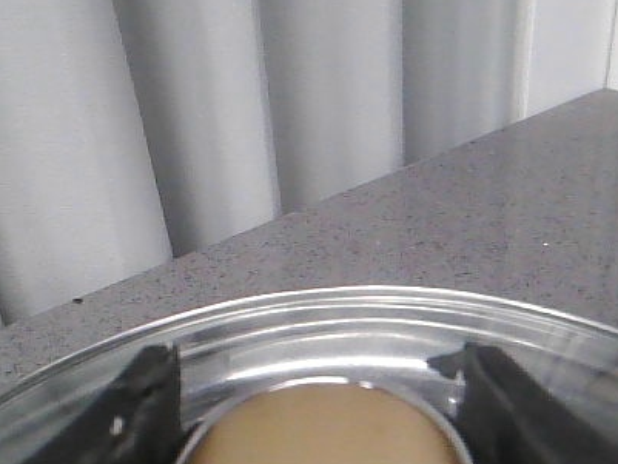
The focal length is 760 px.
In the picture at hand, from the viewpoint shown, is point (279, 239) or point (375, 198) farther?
point (375, 198)

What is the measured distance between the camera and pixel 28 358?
1.418 feet

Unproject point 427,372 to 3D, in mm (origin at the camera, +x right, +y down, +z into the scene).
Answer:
(36, 42, 230)

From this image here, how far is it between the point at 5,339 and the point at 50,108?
13.7cm

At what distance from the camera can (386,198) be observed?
0.575 m

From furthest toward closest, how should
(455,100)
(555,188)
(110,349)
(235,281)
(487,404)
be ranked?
(455,100) > (555,188) > (235,281) > (110,349) > (487,404)

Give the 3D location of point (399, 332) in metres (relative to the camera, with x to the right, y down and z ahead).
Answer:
(0.028, 0.031, 0.234)

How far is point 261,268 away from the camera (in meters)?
0.500

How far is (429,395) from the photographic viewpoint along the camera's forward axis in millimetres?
229

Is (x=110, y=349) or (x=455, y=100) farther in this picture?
(x=455, y=100)

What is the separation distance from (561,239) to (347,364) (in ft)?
1.048

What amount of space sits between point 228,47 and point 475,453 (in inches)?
16.83

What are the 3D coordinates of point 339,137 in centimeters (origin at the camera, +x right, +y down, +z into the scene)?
(2.4, -7.3, 58.9)

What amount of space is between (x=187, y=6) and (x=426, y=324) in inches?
12.98

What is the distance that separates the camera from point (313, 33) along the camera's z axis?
1.766 feet

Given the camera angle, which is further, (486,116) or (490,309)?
(486,116)

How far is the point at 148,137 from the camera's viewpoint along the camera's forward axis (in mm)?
504

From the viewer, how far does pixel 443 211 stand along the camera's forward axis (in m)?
0.551

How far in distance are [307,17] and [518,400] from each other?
1.540 ft

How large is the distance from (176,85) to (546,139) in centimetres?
32.5

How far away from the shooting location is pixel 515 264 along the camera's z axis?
48.6 centimetres

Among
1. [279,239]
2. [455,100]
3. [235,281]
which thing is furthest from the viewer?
[455,100]

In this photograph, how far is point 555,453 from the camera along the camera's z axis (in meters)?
0.081
